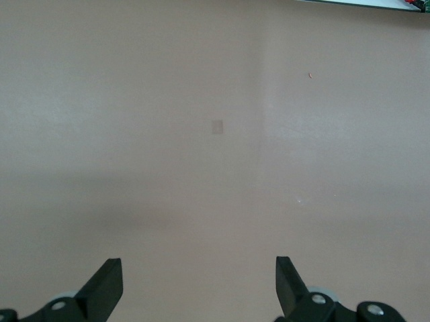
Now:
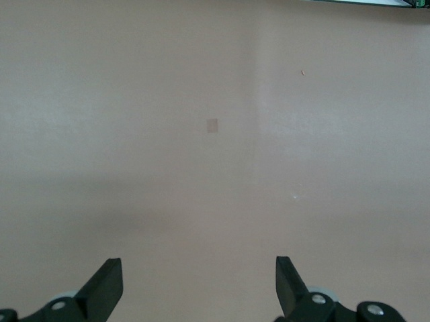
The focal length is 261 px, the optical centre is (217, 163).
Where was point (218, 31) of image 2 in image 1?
[225, 31]
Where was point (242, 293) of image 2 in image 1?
[244, 296]
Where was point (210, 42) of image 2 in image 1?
[217, 42]
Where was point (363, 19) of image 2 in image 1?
[371, 23]
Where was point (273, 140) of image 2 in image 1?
[278, 143]
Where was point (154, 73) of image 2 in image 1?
[160, 72]
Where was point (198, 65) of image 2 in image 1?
[204, 65]
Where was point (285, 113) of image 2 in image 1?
[291, 115]
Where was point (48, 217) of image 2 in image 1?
[49, 217]
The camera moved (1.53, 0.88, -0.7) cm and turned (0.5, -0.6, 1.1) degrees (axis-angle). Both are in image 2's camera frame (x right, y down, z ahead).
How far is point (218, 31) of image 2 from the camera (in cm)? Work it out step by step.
Match in image 1: (225, 31)
Lens distortion: small
Without the rotation = (225, 31) rotated by (-0.5, 0.6, -1.1) degrees = (225, 34)
Disparity in x = 225 − 218 = 7 px, too small to triangulate
Depth by eye ≈ 55.4 cm
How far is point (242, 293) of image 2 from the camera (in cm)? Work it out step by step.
Match in image 1: (244, 296)
Lens distortion: small
Without the rotation = (244, 296) rotated by (-0.5, 0.6, -1.1) degrees = (249, 298)
Disparity in x = 249 − 242 = 7 px, too small to triangulate
Depth by eye ≈ 60.4 cm
